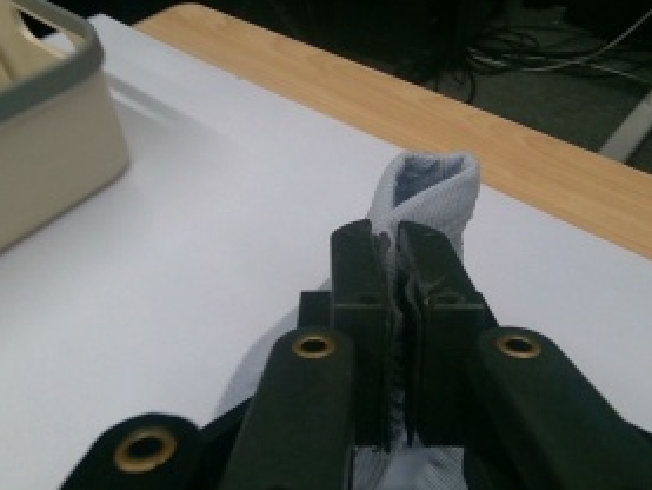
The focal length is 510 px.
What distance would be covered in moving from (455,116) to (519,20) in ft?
5.598

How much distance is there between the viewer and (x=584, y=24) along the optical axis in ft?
5.695

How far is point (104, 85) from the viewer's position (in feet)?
0.982

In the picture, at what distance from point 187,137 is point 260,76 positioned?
0.385 ft

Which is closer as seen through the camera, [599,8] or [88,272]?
[88,272]

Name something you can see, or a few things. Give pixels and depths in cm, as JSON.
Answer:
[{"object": "table", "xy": [198, 257], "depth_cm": 29.0}]

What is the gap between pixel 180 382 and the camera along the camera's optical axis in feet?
0.789

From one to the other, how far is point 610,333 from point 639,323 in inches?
0.64

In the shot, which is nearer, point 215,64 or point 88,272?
point 88,272

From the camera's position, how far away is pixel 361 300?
8.2 cm

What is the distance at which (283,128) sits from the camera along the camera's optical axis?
0.365 metres

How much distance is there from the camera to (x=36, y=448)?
22.5cm

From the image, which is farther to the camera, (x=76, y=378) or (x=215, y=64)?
(x=215, y=64)

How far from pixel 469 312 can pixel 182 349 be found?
0.202 metres

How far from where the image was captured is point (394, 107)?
1.334 feet

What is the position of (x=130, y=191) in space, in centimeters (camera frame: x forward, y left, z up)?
(32.9, 12.5, 3.4)

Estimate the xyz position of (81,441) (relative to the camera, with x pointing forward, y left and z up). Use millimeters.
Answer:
(226, 106, -85)

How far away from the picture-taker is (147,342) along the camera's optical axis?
0.256 meters
